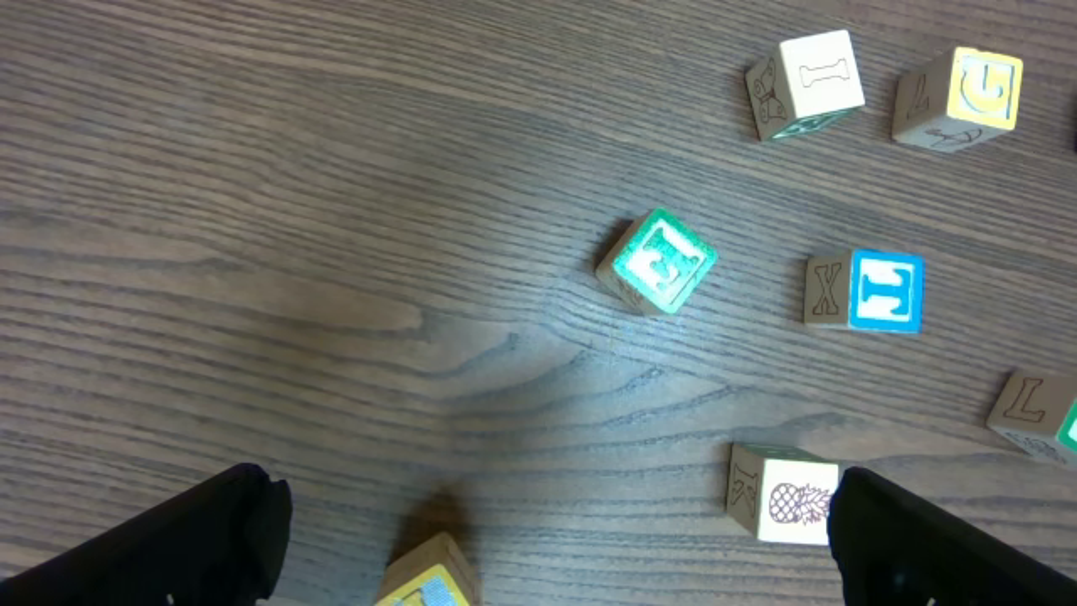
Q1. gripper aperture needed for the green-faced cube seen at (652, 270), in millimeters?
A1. Roughly 32 mm.

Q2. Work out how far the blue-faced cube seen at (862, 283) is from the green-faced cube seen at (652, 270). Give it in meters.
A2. About 0.083 m, straight-line.

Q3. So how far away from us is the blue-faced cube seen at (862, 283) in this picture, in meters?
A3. 0.209 m from the camera.

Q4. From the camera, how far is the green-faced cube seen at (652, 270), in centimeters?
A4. That's 20.2 cm.

